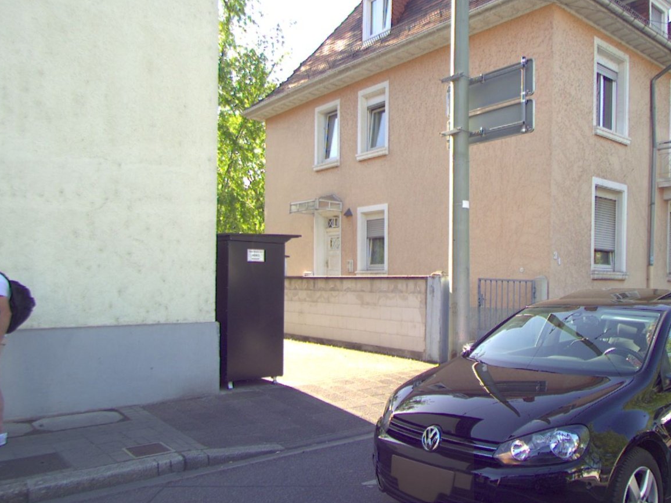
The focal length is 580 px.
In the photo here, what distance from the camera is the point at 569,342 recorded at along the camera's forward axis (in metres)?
5.39

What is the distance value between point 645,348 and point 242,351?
4961mm

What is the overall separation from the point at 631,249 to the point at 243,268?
35.6 ft

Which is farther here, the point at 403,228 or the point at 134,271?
the point at 403,228

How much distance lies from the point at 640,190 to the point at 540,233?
414 cm

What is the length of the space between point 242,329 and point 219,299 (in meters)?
0.52

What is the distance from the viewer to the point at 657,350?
139 inches

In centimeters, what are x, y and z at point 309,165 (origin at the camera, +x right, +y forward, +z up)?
(-86, 1911, 271)

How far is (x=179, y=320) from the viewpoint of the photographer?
273 inches

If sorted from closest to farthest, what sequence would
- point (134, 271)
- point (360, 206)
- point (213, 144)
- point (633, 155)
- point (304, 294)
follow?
point (134, 271)
point (213, 144)
point (304, 294)
point (633, 155)
point (360, 206)

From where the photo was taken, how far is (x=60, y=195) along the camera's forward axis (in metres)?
6.25

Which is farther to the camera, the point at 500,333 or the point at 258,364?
the point at 258,364

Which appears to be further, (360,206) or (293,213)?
(293,213)

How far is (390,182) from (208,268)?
9.45 metres

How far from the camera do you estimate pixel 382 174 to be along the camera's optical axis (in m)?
16.2

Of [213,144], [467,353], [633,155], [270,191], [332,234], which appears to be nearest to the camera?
[467,353]

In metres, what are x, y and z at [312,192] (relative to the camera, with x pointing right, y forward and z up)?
(-0.75, 18.94, 1.84)

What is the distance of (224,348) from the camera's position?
24.5 ft

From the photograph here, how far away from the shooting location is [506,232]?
42.3 feet

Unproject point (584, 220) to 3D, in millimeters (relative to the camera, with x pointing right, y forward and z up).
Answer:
(5576, 12767, 659)

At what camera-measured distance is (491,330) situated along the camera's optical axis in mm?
4698

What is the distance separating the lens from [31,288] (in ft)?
16.7

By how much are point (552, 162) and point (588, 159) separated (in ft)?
4.80
